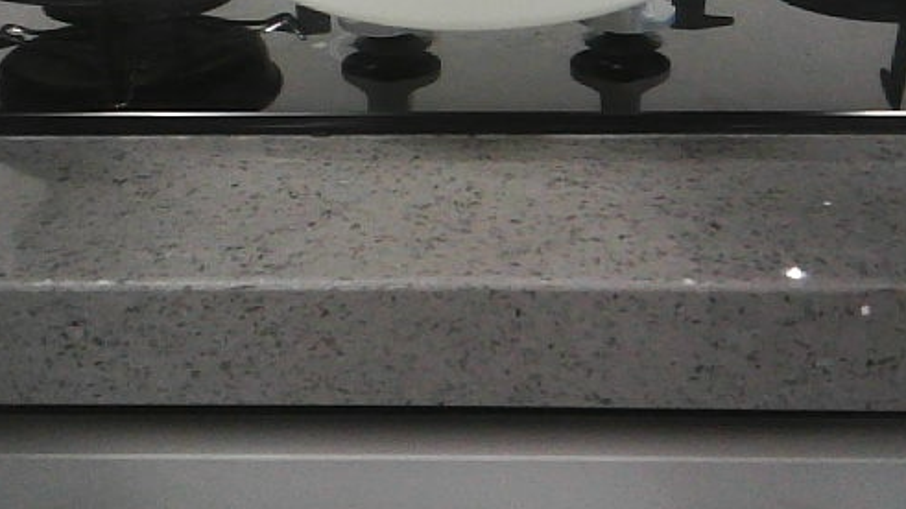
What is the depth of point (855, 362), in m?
0.237
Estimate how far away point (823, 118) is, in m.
0.309
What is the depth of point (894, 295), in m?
0.230
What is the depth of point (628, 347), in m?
0.237
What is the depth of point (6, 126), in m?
0.314
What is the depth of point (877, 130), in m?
0.308
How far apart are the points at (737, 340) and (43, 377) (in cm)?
18.5
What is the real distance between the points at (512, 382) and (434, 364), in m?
0.021
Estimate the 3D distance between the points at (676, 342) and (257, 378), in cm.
11.2
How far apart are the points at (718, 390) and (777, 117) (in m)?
0.107
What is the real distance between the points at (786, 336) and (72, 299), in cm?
18.5
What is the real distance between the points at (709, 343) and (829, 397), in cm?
3.7
